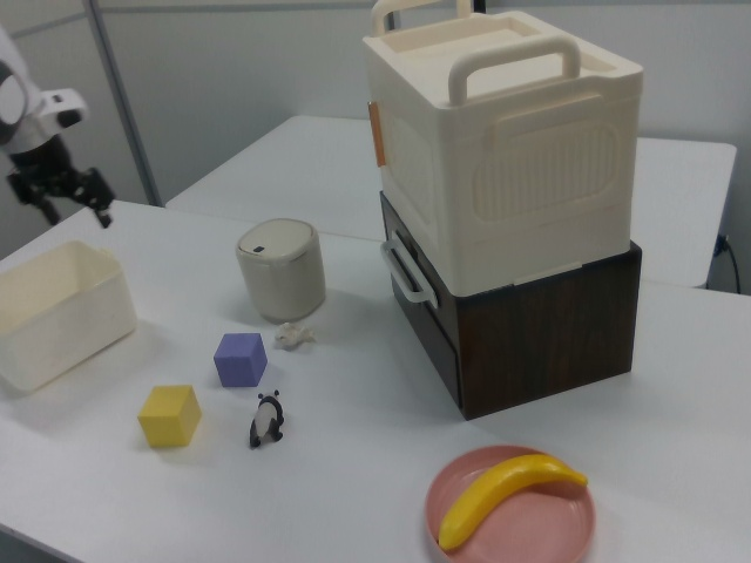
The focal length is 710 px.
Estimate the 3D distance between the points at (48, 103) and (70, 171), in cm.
10.3
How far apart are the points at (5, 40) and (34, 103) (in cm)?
8.5
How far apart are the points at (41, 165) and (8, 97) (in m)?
0.147
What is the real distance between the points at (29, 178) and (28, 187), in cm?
9.6
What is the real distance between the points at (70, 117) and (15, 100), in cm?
11.0
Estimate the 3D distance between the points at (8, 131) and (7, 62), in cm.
9.8
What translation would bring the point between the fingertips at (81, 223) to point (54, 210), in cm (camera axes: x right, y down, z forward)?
-4.3, -2.0, 0.2
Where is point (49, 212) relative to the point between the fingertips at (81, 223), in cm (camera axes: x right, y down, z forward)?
-4.6, -1.6, -0.8
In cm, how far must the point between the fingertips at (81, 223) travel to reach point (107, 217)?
5.9
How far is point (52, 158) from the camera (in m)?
0.993
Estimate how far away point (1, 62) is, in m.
0.870
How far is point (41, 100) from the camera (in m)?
0.953
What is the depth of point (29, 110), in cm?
93.9
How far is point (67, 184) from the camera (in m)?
1.035
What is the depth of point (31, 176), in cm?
99.8
